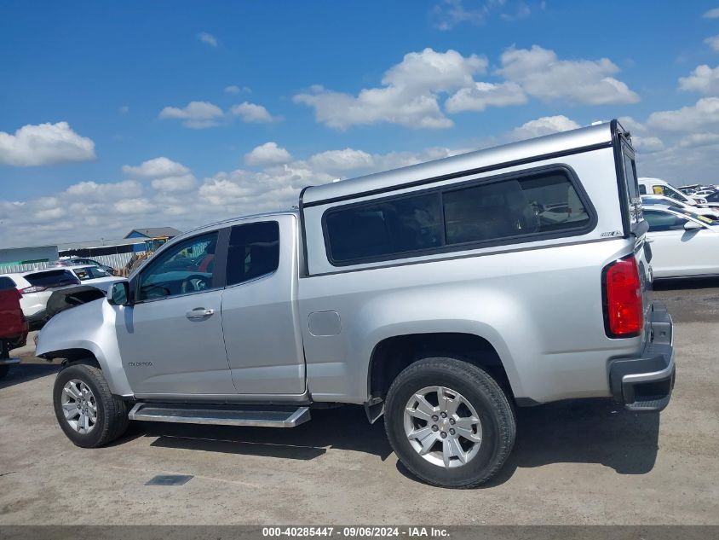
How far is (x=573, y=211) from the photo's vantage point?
13.3ft

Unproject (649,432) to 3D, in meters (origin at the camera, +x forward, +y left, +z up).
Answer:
(5.17, -2.37, -1.32)

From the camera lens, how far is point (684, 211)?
42.6 feet

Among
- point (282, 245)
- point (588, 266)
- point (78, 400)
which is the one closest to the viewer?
point (588, 266)

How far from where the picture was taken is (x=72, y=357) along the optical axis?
6502 millimetres

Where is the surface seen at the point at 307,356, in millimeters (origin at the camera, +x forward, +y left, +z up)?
(4938, 409, -672)

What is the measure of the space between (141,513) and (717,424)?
15.0 ft

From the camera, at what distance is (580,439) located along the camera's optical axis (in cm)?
515

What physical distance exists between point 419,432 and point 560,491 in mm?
1009

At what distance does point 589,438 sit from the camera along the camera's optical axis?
5.17m

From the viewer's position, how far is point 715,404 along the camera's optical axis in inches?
224

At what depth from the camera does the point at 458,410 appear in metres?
4.41

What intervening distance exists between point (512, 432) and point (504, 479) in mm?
535

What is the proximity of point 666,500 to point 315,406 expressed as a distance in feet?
8.46

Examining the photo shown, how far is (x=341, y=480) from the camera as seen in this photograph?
4824 millimetres

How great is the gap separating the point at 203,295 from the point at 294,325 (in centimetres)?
102

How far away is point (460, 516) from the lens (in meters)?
4.02

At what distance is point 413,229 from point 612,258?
1.41m

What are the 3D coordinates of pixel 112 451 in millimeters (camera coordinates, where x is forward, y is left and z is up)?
(6127, 2398, -1758)

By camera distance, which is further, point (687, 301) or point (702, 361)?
point (687, 301)

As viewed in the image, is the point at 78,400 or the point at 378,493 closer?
the point at 378,493

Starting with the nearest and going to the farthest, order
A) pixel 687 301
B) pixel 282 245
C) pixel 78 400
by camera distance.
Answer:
pixel 282 245 → pixel 78 400 → pixel 687 301
